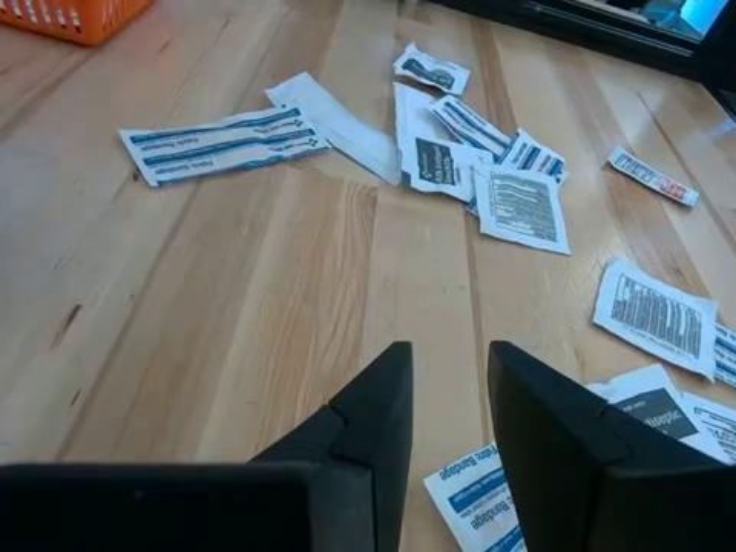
Depth check: which is nearer the camera, pixel x=157, y=166 or pixel x=517, y=457?
=> Pixel x=517, y=457.
How far off is pixel x=22, y=336 from whoever took this picture in inches? A rough figure will do.
=> Approx. 6 inches.
Let me know the depth of pixel x=88, y=397. I need it in inches. A rough figure will do.
=> Approx. 6 inches.
How far apart are pixel x=22, y=336 and pixel x=517, y=457 in real space, point to point in inches? A rough figure will do.
=> Approx. 6 inches.
camera to pixel x=397, y=275 distance pls
I need it in inches. A rough figure will do.
=> Approx. 8 inches.
